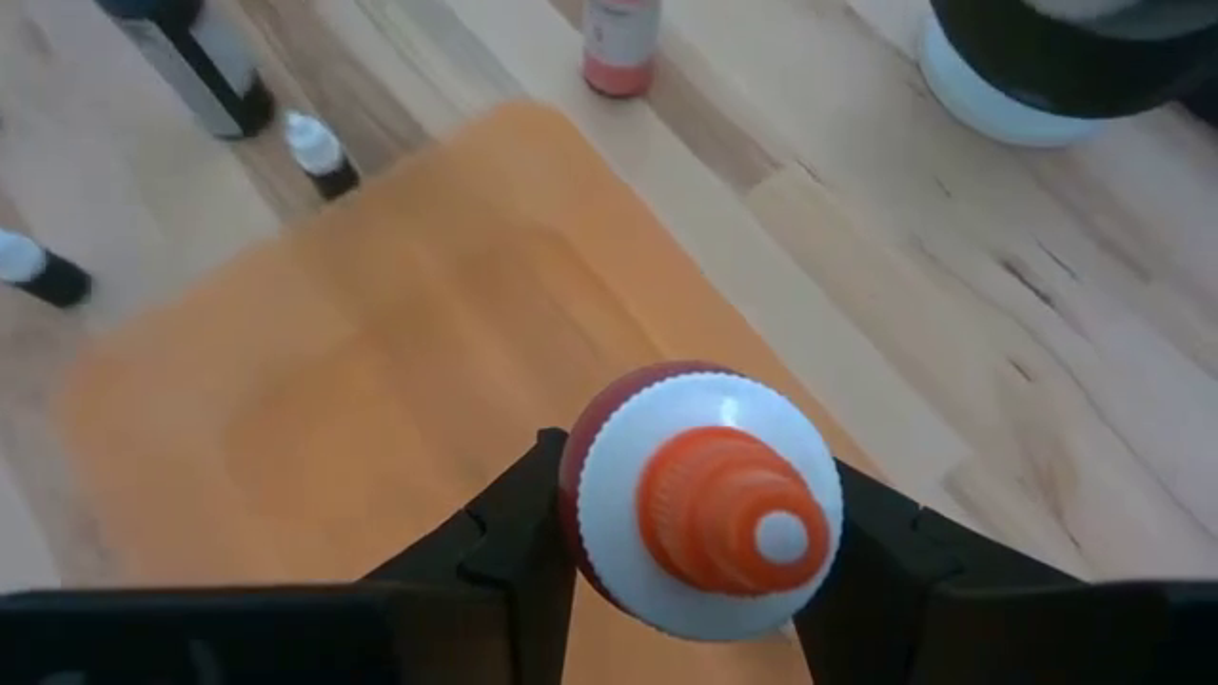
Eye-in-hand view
- In standard image coordinates, where y grows downward, which of the white cap located at (318,155) or the orange-tipped bottle located at (699,501) has the larger y value?
1) the white cap
2) the orange-tipped bottle
- 2)
- If this photo were turned upside down, which would then appear higher in it: the orange-tipped bottle located at (699,501) or the white cap located at (318,155)?
1) the white cap
2) the orange-tipped bottle
- 2)
- Suppose the robot picks up the white cap located at (318,155), then the orange-tipped bottle located at (699,501). Which way does its hand move between the picks, left or right?
1) left
2) right
- 2)
- In a mirror-image copy of the picture, is the orange-tipped bottle located at (699,501) farther left than the white cap located at (318,155)?
1) no
2) yes
- 2)
